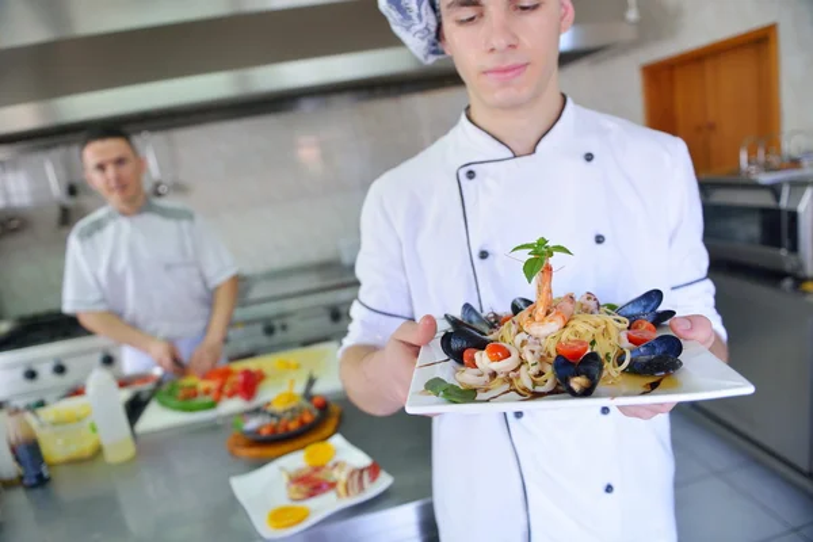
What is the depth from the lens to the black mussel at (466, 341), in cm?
75.4
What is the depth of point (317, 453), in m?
1.153
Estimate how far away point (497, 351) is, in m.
0.718
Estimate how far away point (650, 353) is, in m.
0.671
